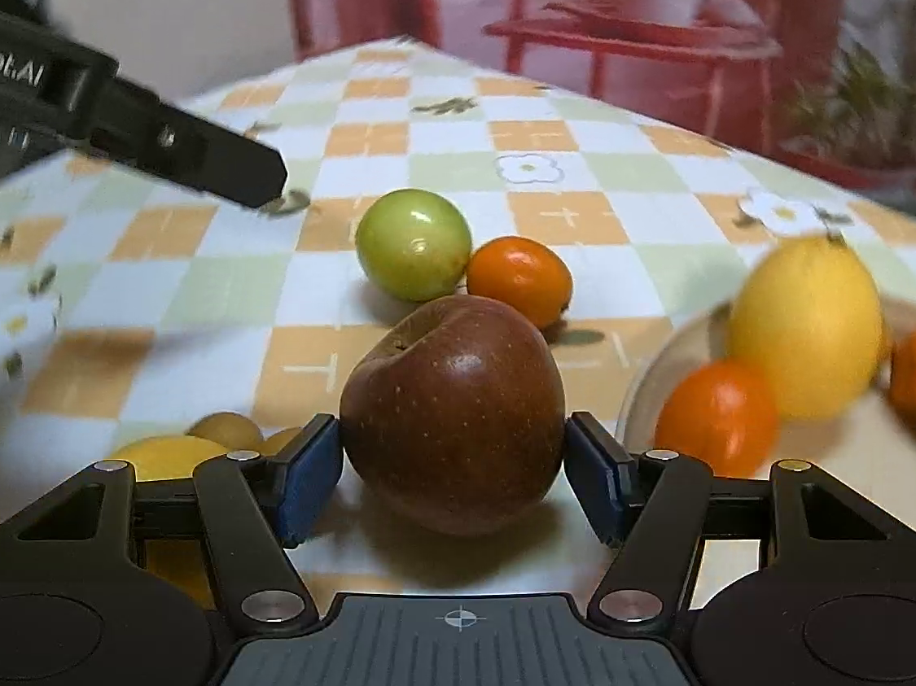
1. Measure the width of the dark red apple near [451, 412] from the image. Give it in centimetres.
5.0 cm
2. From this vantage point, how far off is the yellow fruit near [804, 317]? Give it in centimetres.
16.2 cm
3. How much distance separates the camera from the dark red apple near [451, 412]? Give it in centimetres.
11.9 cm
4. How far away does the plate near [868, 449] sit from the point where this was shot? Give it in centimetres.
17.1 cm
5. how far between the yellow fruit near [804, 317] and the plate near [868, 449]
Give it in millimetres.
61 mm
